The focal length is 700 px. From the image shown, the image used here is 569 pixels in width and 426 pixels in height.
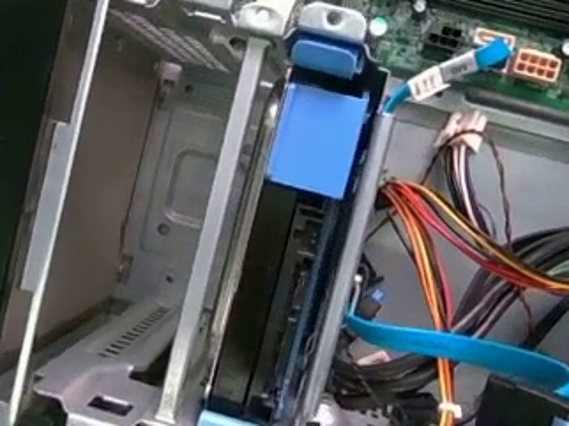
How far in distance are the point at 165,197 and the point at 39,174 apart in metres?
0.168

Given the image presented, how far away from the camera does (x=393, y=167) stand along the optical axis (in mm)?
332

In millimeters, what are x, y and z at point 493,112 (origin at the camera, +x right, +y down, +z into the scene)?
(96, -46, 326)

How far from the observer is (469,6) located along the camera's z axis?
0.308 metres

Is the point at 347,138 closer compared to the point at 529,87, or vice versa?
the point at 347,138

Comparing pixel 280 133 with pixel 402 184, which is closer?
pixel 280 133

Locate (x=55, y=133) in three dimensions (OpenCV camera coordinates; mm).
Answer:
(-58, -20, 177)

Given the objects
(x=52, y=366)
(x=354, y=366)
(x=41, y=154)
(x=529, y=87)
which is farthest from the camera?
(x=529, y=87)

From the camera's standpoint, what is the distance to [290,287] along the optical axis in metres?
0.190

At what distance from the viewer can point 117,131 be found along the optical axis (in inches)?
11.27

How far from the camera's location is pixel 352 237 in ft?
0.635

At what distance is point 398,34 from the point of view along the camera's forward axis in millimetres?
316

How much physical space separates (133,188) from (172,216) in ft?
0.078

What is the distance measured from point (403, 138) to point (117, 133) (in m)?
0.132

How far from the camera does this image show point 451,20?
0.313 m

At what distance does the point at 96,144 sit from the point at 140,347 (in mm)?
78

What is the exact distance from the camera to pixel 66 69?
174mm
